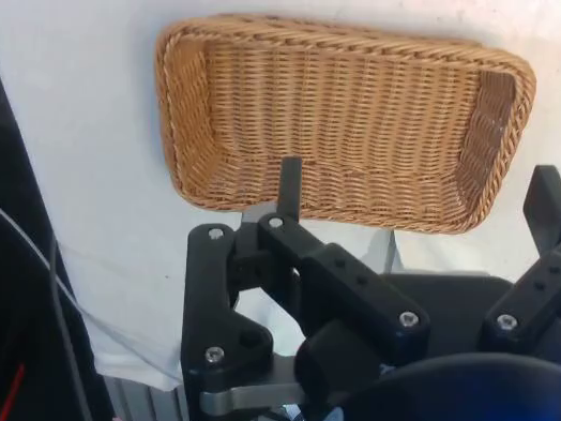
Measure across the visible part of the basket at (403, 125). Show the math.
True size ≈ 29.3 cm
Opposite edges: (160, 104), (517, 142)
Apparent size = √((517 - 160)² + (142 - 104)²) = 359 px
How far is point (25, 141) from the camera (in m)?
0.641
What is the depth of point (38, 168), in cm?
66.5
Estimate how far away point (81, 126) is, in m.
0.624
